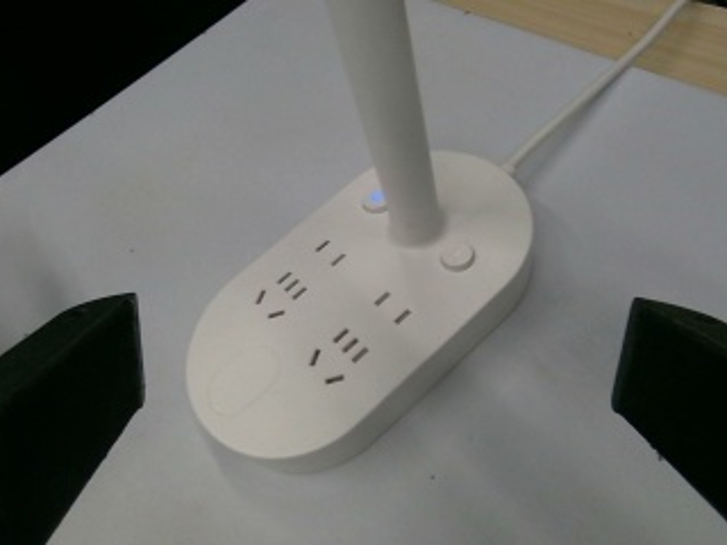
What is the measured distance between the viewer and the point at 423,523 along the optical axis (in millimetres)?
193

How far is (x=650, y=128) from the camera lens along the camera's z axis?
268 mm

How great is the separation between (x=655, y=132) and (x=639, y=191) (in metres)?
0.041

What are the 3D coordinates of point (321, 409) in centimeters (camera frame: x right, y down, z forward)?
(-1.7, 5.4, 19.5)

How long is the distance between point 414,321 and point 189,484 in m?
0.129

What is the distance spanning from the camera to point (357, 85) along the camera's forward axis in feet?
0.519

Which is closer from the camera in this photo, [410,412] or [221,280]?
[410,412]

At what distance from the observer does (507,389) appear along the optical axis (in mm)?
214

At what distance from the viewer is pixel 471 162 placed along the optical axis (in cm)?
24.6

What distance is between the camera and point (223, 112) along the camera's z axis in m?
0.369

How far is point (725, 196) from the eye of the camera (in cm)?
23.9

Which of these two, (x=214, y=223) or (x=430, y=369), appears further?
(x=214, y=223)

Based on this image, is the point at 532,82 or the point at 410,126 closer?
the point at 410,126

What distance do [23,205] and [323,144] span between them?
24.7 cm

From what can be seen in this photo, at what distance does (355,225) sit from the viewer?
241 millimetres

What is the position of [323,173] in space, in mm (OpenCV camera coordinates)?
(-25, -62, 308)

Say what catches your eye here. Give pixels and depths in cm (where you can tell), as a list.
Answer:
- white cable [587, 96]
- round button [457, 255]: 21.6 cm
- small lit blue button [373, 203]

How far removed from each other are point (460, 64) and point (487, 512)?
26.9cm
